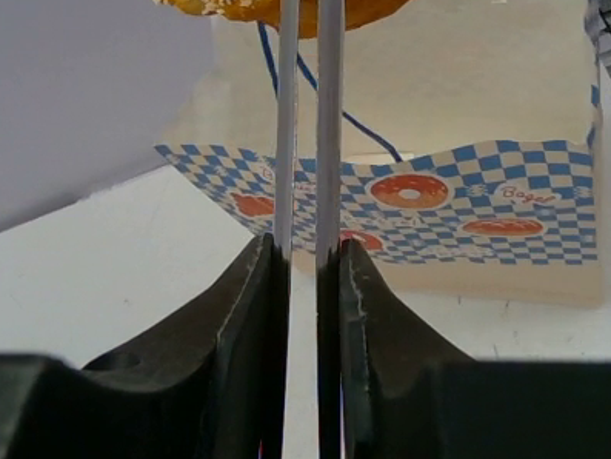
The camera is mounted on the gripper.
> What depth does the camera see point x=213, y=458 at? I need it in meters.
It's roughly 0.070 m from the lens.
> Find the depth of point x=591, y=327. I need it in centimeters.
Maybe 51.3 cm.
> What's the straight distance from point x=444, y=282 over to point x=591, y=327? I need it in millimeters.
About 131 mm apart.
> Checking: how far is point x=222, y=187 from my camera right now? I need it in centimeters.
It's roughly 44.0 cm from the lens.
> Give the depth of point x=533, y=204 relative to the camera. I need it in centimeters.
36.0 cm from the camera.
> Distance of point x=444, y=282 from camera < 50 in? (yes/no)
yes
